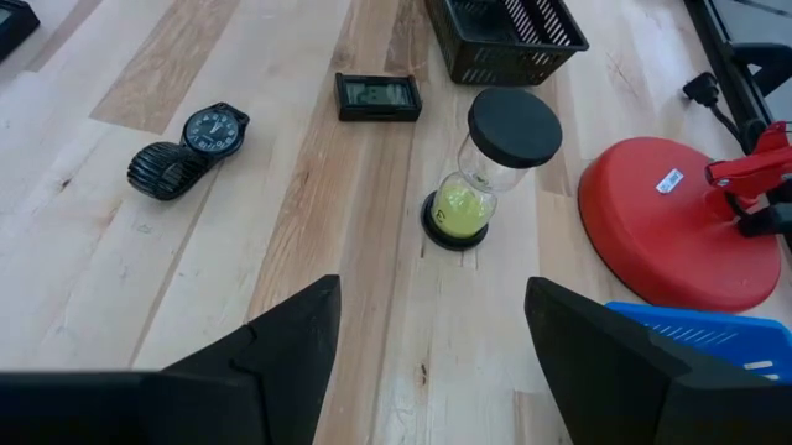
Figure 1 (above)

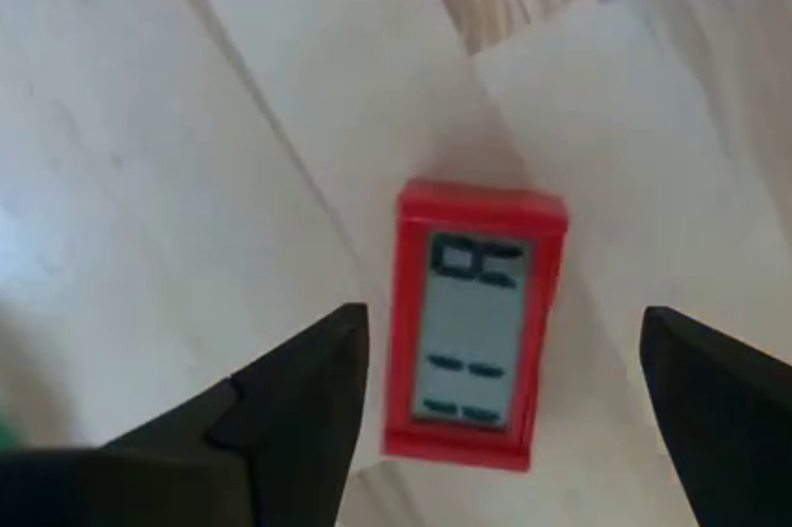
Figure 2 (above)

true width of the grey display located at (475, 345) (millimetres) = 21
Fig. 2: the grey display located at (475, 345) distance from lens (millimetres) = 131
